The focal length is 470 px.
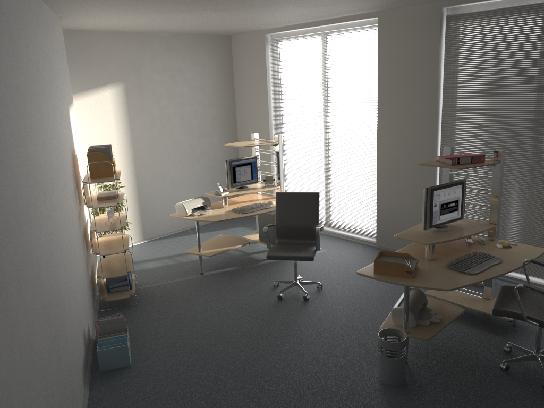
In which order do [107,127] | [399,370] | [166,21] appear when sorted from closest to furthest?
[399,370] < [166,21] < [107,127]

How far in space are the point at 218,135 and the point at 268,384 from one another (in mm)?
4910

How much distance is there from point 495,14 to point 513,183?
1.75 meters

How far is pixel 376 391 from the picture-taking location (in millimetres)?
3472

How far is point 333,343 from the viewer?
413 centimetres

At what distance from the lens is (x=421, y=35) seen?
17.5 feet

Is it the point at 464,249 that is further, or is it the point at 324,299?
the point at 324,299

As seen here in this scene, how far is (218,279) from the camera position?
18.3 ft

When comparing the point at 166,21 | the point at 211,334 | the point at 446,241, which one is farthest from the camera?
the point at 166,21

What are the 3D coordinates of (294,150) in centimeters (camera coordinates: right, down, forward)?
(35, -83, 723)

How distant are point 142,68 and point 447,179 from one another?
4433 millimetres

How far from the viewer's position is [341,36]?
249 inches

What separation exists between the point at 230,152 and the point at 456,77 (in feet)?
12.9

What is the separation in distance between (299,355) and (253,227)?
3.69 metres

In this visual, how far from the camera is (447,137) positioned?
17.8 ft

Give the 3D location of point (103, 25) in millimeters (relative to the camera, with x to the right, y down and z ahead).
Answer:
(-2032, -2154, 5694)

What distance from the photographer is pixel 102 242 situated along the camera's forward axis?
515cm

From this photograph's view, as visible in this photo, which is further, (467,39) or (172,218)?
(172,218)

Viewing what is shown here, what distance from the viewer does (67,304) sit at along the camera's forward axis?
336cm

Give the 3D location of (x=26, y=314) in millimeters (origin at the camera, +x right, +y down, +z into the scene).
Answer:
(-1163, 523, 2236)

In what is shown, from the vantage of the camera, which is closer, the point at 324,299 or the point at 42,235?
the point at 42,235

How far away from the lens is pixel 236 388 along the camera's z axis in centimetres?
359

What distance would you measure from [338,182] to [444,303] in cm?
289
